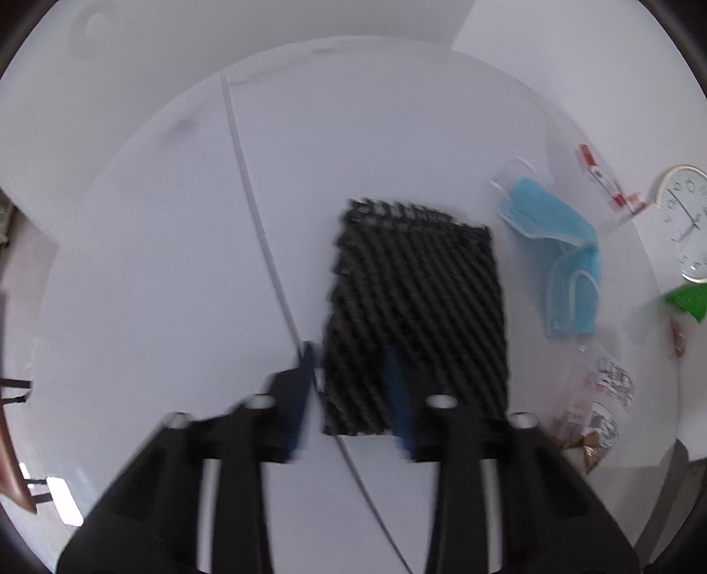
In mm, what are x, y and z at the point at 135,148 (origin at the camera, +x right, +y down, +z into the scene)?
(-177, -116, 151)

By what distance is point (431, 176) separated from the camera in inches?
7.65

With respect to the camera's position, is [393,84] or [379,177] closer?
[379,177]

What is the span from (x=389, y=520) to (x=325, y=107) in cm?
30.3

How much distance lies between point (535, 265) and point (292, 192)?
0.653 ft

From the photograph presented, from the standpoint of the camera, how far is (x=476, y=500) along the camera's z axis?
0.135 ft

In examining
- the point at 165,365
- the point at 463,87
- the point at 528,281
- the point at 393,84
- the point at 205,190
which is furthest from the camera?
the point at 463,87

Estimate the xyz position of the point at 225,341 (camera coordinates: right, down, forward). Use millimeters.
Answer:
(-62, 27, 125)

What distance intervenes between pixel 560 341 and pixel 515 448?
6.74 inches

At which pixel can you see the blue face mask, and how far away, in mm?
(559, 263), 158 mm

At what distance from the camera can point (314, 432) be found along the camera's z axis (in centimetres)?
11.9

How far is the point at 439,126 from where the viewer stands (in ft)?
0.74

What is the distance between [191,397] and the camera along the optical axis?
111 mm

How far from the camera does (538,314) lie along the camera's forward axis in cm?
17.3

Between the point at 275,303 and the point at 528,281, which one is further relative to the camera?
the point at 528,281

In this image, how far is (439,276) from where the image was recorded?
13.8 centimetres

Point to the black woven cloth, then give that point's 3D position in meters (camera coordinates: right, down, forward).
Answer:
[415, 318], at (0.032, 0.015, 0.129)

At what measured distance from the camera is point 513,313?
167 millimetres

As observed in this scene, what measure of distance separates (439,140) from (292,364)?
225mm
